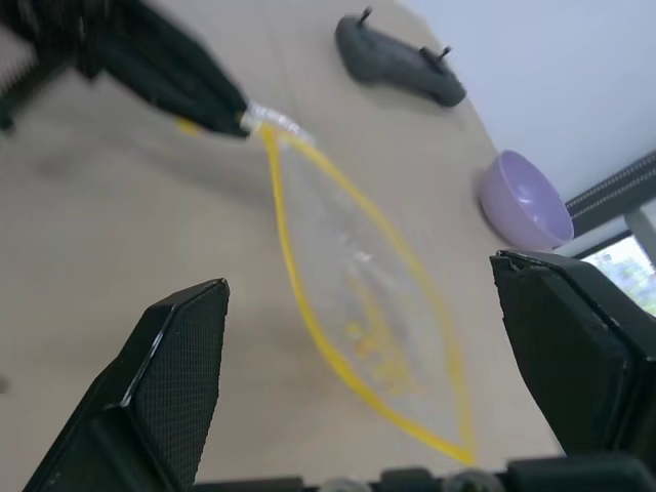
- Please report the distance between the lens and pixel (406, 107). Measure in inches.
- Close to 19.5 in.
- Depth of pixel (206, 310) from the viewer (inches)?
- 3.5 in, roughly.
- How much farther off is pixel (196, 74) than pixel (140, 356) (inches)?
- Pixel (196, 74) sits 4.2 in further back.
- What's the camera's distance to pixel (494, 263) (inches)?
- Somewhere near 3.9 in.
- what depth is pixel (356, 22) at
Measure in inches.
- It's about 17.5 in away.
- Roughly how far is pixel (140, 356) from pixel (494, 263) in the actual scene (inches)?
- Looks like 3.2 in.
